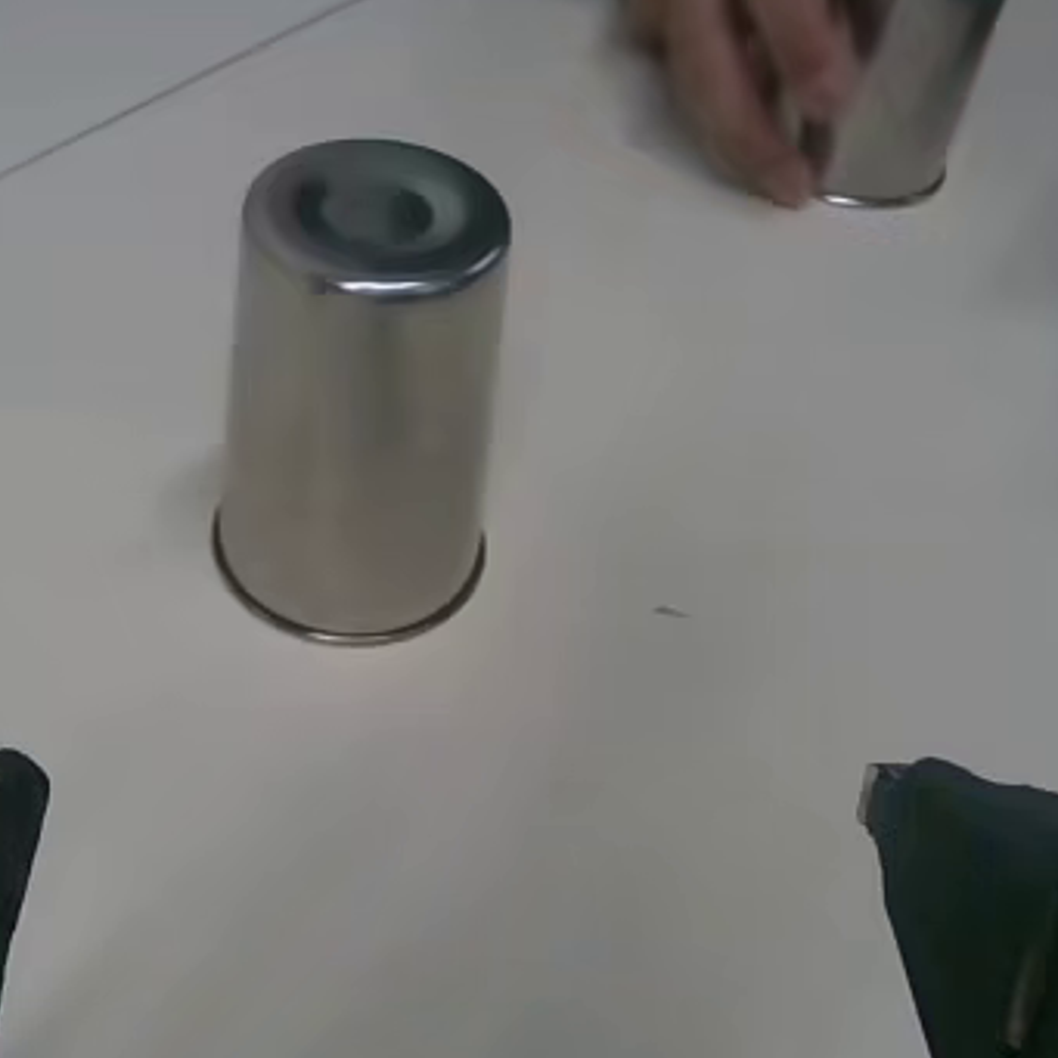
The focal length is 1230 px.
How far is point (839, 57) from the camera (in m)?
0.335
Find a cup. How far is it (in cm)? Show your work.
Position in the image: (364, 392)
Endpoints: (339, 644), (383, 140)
Size in pixels = sqrt((383 - 339)^2 + (644 - 140)^2) = 506 px
Real size: about 9.7 cm
Distance from the camera = focal length * real size / size in pixels = 1230 * 9.7 / 506 = 23.6 cm
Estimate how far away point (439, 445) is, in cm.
23.1
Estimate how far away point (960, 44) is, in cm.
33.3
